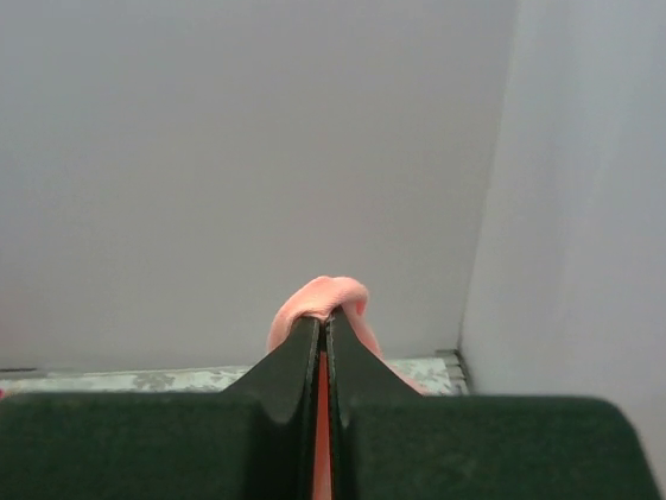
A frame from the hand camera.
- Euclidean distance the spot at 505,189 to the spot at 115,166 (mm): 555
- the spot at 78,38 z distance from camera (mm): 572
- the spot at 115,166 distance from lens (mm): 674
- closest between the spot at 255,6 and the spot at 344,208: spot at 255,6
- camera-to-spot at 505,189 distance (mm): 640
- depth reading for the spot at 139,390 (mm): 866
- the spot at 406,40 camera depth (mm): 583
